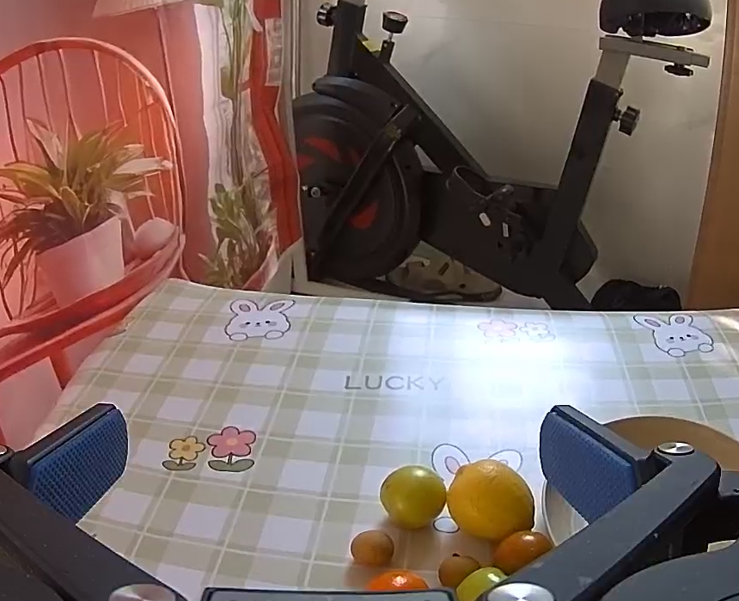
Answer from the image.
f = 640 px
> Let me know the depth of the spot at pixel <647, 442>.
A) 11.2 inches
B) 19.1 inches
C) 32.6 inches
B
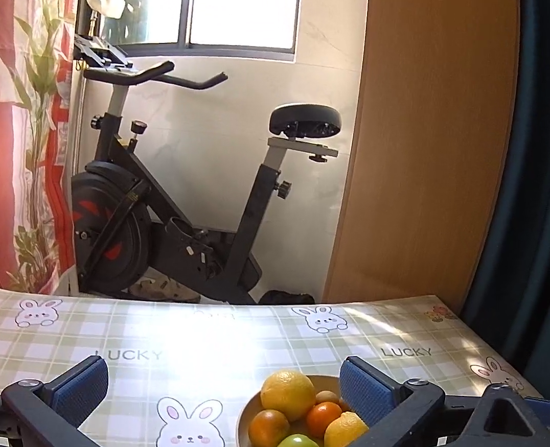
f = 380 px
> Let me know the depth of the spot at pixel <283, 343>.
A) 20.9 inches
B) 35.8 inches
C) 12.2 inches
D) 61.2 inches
A
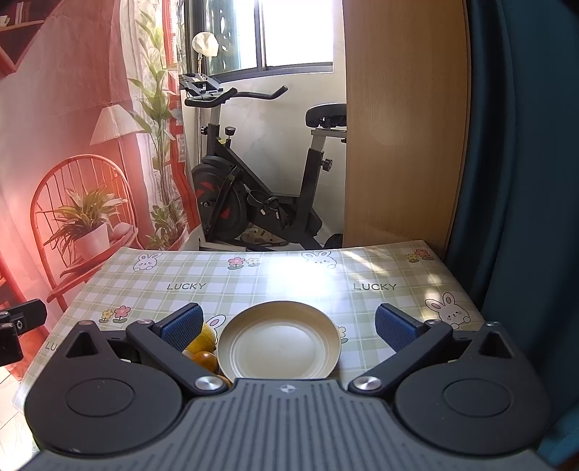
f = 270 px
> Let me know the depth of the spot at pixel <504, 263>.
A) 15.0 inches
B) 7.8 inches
A
